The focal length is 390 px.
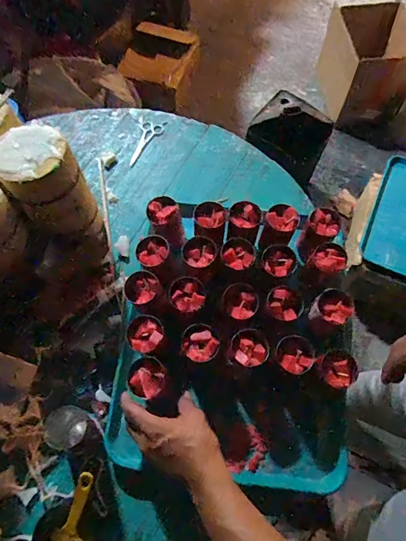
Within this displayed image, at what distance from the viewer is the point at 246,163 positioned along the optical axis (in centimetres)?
77.3

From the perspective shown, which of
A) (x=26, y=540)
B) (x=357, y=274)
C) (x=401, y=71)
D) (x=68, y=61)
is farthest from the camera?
(x=401, y=71)

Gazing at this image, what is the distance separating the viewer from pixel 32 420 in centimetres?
58.5

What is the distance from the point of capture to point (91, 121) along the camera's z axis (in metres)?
0.847

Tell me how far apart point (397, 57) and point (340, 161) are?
46.6cm

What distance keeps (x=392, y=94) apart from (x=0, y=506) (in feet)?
6.595

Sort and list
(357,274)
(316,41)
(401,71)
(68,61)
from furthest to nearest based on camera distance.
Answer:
(316,41), (401,71), (68,61), (357,274)

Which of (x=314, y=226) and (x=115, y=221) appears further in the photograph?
(x=115, y=221)

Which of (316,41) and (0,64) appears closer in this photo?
(0,64)

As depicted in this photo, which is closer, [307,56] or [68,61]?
[68,61]

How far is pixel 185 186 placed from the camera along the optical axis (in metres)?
0.771

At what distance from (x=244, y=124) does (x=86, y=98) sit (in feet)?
2.892

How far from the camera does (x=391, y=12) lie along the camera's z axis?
155.6 cm

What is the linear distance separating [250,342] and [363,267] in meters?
0.806

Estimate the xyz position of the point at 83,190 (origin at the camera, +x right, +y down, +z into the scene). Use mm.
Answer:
(-200, -135, 652)

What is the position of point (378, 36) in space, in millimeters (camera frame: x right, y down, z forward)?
(709, -947, 1568)

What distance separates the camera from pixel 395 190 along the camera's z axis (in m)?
1.344

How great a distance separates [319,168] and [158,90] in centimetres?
81.2

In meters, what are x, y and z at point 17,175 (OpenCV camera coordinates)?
(-0.253, -0.131, 0.531)

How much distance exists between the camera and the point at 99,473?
0.564 metres

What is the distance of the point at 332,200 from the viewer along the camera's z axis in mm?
1628

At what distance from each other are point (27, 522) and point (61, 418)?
0.136 metres

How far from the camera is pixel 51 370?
0.613 meters
